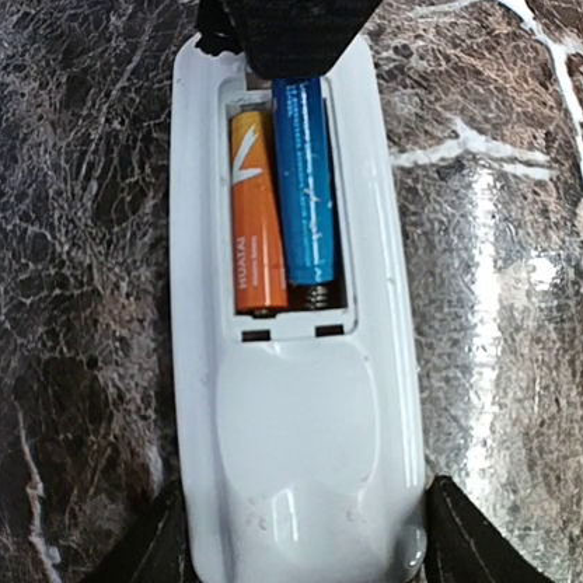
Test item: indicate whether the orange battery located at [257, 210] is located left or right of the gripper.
left
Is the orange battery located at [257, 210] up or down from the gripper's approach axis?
up
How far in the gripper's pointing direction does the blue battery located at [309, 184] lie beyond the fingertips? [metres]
0.029 metres
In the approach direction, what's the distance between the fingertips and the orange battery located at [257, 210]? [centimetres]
2.7 centimetres
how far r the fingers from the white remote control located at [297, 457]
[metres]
0.020 metres
